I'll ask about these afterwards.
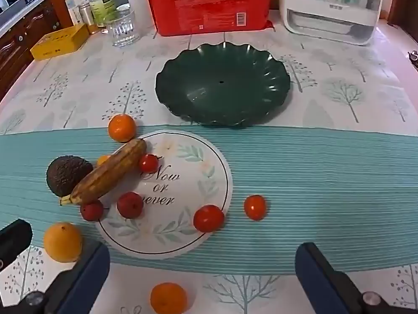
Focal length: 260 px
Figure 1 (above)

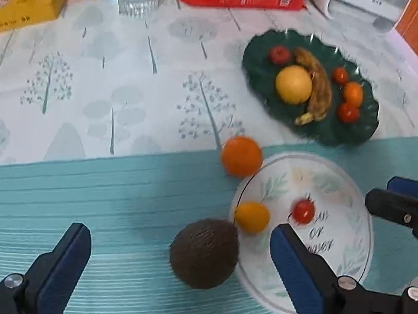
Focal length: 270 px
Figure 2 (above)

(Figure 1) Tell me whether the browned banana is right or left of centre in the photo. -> Left.
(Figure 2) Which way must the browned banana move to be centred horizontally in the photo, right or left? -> Left.
